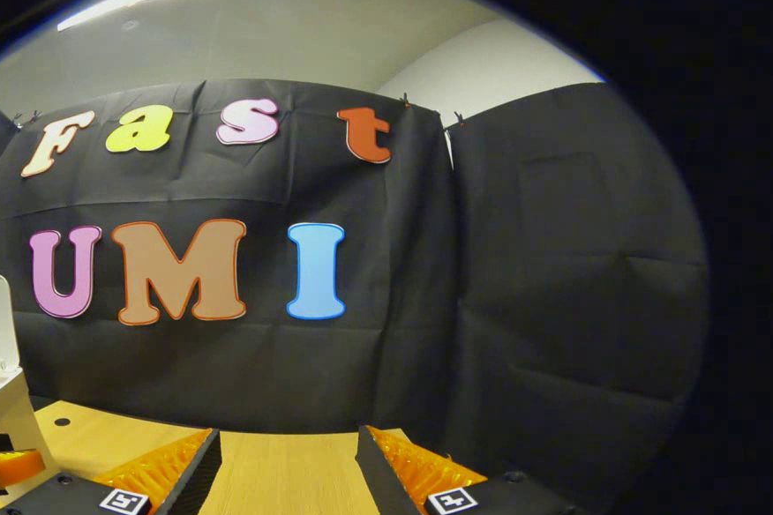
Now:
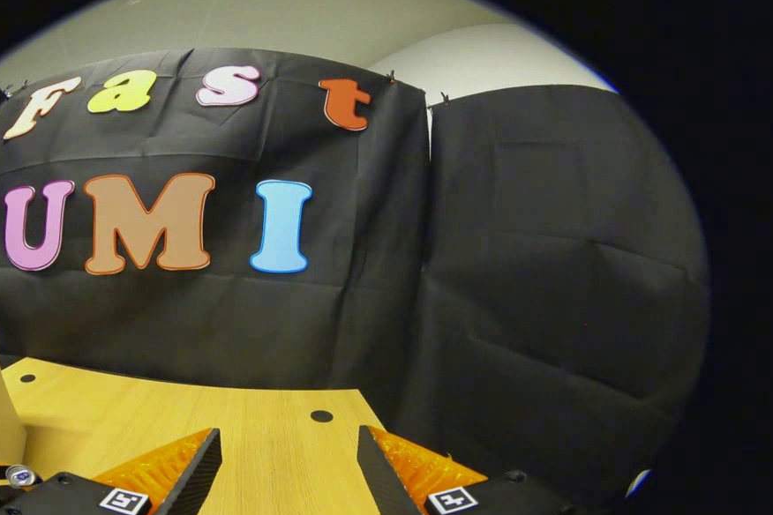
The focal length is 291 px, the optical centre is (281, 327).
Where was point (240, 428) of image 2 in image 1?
[287, 478]
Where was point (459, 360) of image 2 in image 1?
[500, 393]
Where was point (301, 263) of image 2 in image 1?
[338, 308]
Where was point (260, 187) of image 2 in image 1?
[292, 231]
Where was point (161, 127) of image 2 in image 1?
[184, 169]
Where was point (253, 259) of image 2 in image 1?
[290, 307]
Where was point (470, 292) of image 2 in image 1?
[508, 323]
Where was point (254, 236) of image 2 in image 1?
[289, 283]
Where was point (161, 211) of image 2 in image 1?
[193, 260]
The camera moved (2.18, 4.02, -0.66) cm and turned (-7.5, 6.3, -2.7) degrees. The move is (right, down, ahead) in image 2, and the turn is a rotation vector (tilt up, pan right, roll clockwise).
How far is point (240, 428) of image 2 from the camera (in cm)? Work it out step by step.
In image 1: (287, 478)
Lens distortion: too large to triangulate
Estimated depth ≈ 55.7 cm
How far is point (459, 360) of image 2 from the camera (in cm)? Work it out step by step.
In image 1: (500, 393)
Lens distortion: too large to triangulate
Estimated depth ≈ 68.7 cm
